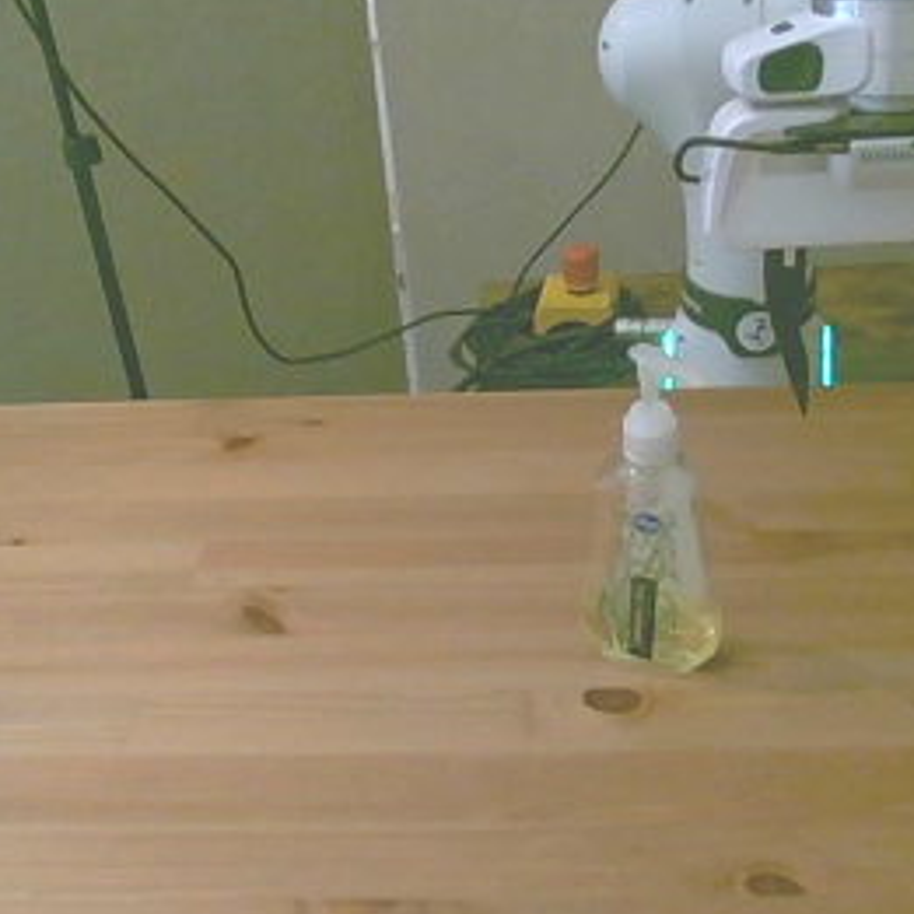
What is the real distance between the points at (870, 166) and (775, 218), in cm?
5.4
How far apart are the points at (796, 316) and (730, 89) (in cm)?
12.9
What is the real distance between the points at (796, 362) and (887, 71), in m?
0.163
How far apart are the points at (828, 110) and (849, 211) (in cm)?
5.6
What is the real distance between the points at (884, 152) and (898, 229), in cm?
4.0
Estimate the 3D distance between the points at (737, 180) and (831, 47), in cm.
7.9
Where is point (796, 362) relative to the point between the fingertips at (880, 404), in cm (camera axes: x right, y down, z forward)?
-5.1, -2.2, -2.2
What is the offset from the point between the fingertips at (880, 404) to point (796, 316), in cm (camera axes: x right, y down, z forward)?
-5.3, -4.5, -3.4
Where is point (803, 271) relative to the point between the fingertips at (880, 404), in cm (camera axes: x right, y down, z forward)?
-5.2, -6.8, -4.5
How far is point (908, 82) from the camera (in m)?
0.657
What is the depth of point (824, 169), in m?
0.703
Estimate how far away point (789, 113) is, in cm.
68.0
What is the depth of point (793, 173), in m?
0.703
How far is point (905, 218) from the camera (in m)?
0.711
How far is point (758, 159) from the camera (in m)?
0.699
